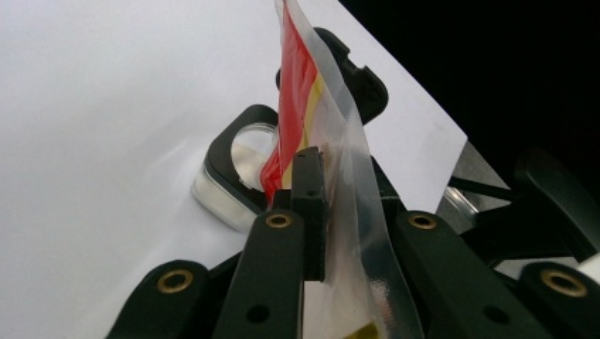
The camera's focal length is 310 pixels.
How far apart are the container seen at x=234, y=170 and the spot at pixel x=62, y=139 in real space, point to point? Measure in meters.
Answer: ~0.151 meters
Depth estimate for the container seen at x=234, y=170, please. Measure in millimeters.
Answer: ~214 millimeters
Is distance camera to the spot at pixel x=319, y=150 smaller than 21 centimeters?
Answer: Yep
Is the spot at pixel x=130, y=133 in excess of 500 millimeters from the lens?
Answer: Nope
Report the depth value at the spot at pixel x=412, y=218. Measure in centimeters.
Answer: ~7.5 centimeters
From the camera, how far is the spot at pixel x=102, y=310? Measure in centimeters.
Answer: ~22.0 centimeters
